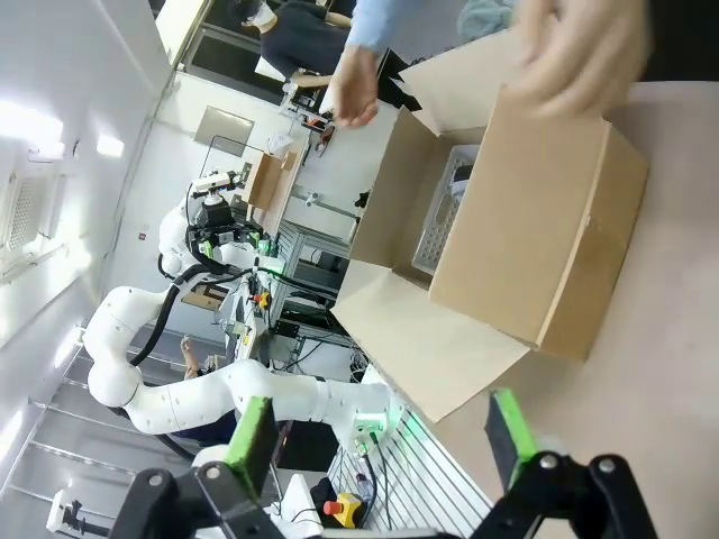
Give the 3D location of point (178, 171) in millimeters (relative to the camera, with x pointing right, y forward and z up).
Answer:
(-2592, 5231, 1541)

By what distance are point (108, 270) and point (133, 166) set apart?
1.572m

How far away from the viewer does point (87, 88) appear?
2.478 metres

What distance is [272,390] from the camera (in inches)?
32.43

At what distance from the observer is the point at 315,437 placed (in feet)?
7.468

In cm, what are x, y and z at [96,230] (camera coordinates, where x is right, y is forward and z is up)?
(-301.8, 392.5, 55.8)

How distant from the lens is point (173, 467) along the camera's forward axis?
3.282 meters

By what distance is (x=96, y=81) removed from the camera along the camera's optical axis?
8.561 feet

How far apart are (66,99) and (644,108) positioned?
328.9 cm

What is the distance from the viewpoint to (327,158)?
14.338ft

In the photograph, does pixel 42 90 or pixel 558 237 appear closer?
pixel 558 237

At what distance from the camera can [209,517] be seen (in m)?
0.090

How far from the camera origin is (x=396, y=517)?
2.705 ft

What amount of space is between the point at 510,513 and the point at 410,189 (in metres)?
0.649

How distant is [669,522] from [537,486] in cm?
35.3

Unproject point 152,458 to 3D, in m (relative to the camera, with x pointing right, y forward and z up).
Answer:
(-1.989, 3.257, -1.713)

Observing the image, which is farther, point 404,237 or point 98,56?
point 98,56

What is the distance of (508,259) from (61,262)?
3970 mm

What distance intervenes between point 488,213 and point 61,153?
3.313 m

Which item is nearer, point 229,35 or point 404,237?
point 404,237

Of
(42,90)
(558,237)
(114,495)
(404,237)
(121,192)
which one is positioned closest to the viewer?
(558,237)

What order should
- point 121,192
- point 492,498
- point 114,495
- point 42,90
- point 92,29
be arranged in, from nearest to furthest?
point 492,498 < point 42,90 < point 92,29 < point 114,495 < point 121,192

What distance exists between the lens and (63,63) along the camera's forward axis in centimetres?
191.8
